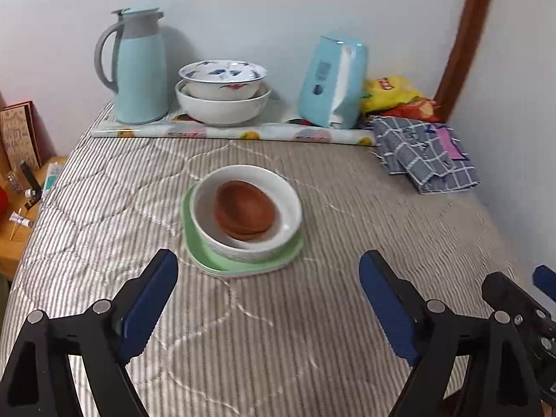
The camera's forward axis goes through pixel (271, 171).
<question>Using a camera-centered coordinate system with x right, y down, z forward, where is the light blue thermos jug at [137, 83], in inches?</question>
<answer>-10.1, -7.6, 17.1</answer>
